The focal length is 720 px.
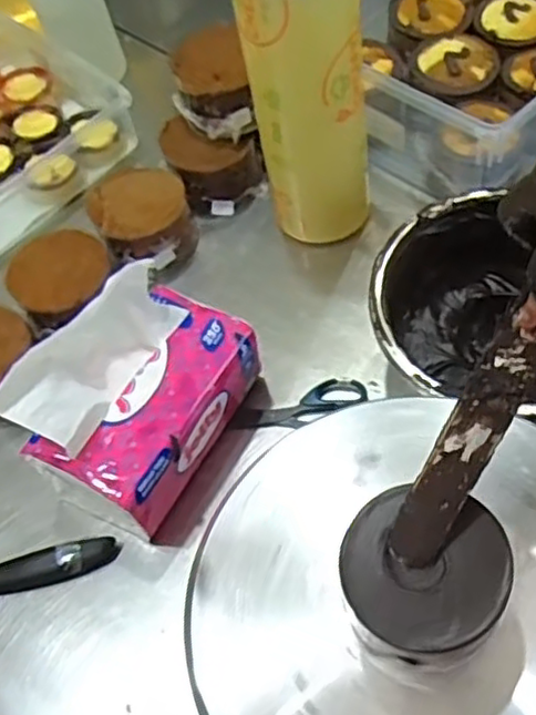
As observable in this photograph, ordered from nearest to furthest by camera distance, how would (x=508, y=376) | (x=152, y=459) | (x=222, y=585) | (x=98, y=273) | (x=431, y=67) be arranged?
(x=508, y=376)
(x=222, y=585)
(x=152, y=459)
(x=98, y=273)
(x=431, y=67)

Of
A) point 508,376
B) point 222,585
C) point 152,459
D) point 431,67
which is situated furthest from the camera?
point 431,67

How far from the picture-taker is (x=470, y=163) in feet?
2.328

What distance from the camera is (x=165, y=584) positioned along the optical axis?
59.3 centimetres

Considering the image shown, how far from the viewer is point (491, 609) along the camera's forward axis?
363 millimetres

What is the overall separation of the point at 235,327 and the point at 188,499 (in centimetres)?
15.2

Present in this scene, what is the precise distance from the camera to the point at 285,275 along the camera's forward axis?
768 mm

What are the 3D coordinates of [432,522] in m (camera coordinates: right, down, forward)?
(0.091, 0.091, 0.382)

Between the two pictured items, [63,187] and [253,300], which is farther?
[63,187]

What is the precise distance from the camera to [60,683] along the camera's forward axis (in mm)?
563

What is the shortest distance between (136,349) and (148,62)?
546 millimetres

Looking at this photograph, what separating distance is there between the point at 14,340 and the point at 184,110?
29.1 centimetres

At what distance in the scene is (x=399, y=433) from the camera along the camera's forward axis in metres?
0.497

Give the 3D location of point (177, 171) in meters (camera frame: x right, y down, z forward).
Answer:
(-0.088, -0.185, 0.785)

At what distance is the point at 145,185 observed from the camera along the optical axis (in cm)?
76.1

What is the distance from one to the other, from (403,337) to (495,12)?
41.2 centimetres

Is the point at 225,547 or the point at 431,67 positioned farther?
the point at 431,67

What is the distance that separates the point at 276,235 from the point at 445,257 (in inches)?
7.91

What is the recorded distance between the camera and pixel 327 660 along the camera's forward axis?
0.412m

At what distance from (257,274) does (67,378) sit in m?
0.273

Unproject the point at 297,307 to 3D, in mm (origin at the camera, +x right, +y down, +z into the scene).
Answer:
(32, -48, 741)

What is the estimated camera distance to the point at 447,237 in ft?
2.145

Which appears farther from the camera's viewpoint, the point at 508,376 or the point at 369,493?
the point at 369,493
